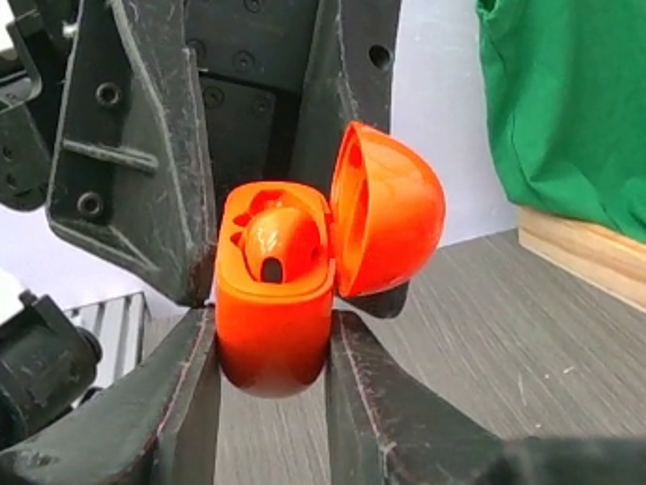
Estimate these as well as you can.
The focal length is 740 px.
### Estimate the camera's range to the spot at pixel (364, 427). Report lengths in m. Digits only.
0.085

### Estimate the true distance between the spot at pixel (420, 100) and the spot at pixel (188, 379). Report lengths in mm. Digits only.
701

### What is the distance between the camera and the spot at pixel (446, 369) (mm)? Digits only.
580

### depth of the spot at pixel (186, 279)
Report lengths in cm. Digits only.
14.0

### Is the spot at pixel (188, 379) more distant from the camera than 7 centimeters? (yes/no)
yes

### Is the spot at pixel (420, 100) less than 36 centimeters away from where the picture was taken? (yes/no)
no

